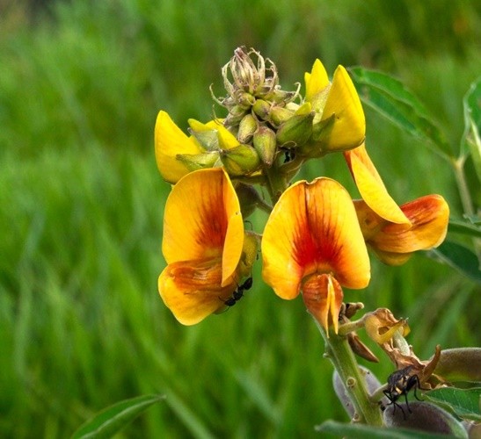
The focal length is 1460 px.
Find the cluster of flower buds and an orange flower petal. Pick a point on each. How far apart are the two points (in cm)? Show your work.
Cluster of flower buds: at (268, 123), depth: about 25.3 cm
Orange flower petal: at (314, 238), depth: about 24.1 cm
Difference across the image: about 2.1 cm
Depth difference = 25.3 - 24.1 = 1.2 cm
Total distance = sqrt(difference across the image^2 + depth difference^2) = sqrt(2.1^2 + 1.2^2) = 2.4 cm
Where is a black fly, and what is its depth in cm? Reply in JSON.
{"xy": [402, 387], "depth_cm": 23.4}
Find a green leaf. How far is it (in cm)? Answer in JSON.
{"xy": [399, 107], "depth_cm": 32.6}
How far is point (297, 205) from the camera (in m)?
0.24
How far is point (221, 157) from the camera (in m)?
0.24
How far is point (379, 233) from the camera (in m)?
0.25
